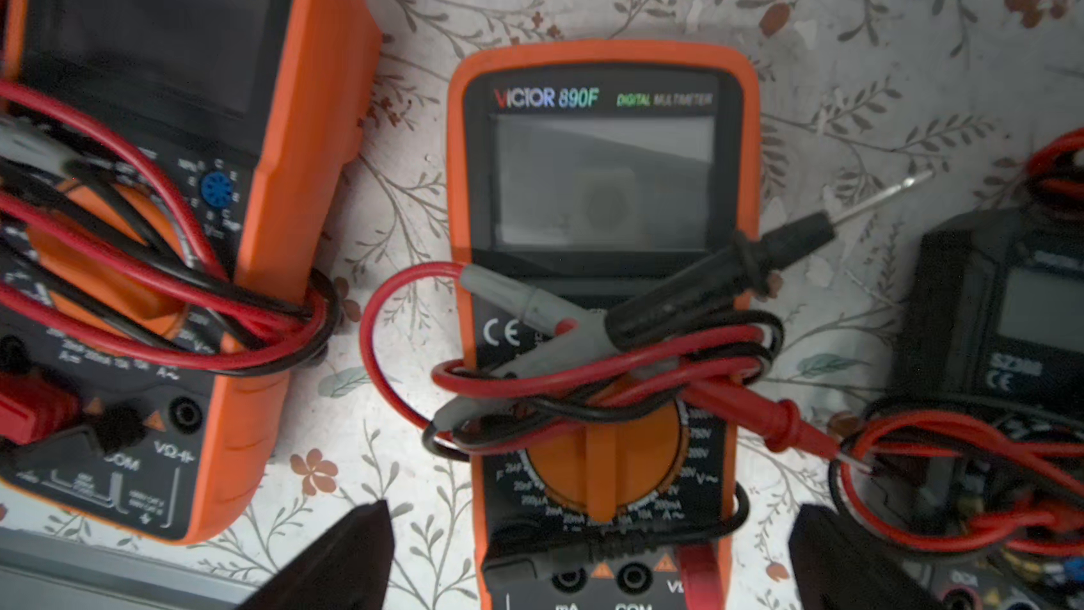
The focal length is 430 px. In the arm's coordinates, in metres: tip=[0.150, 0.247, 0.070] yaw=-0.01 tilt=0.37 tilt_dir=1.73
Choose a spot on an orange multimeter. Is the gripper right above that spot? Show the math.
Orange multimeter: at (604, 187)
Going straight down, the gripper lands at: (604, 463)
Gap right in the image ≈ -0.002 m
Gap up in the image ≈ 0.073 m
Image right, in the arm's axes = (cos(yaw), sin(yaw)) = (cos(-0.01), sin(-0.01)) = (1.000, -0.010)
Image up, in the arm's axes = (-sin(yaw), cos(yaw)) = (0.010, 1.000)
Move = gap right · image right + gap up · image up = -0.002 · (1.000, -0.010) + 0.073 · (0.010, 1.000) = (-0.001, 0.073) m
Goal = tip + move = (0.150, 0.247) + (-0.001, 0.073) = (0.149, 0.320) m
Distance to move = √((-0.001)² + 0.073²) = 0.073 m
Lined up (within 0.02 m)? 0.073 ≥ 0.02, so no
